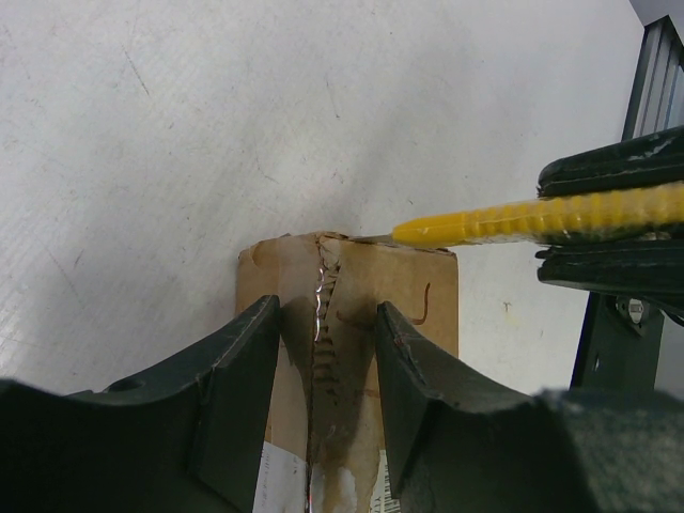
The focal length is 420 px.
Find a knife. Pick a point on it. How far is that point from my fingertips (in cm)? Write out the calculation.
Where the fingertips would meet: at (325, 309), depth ~ 14.9 cm
Knife: at (502, 221), depth ~ 10.7 cm
Forward = object depth - fingertip depth = 10.7 - 14.9 = -4.2 cm
Right of the fingertips ~ 4.7 cm
Down from the fingertips ~ -2.7 cm
Distance = sqrt(forward**2 + right**2 + down**2) = sqrt((-4.2)**2 + 4.7**2 + (-2.7)**2) = 6.9 cm
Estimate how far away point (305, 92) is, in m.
0.223
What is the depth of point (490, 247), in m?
0.301
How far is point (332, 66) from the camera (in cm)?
23.4
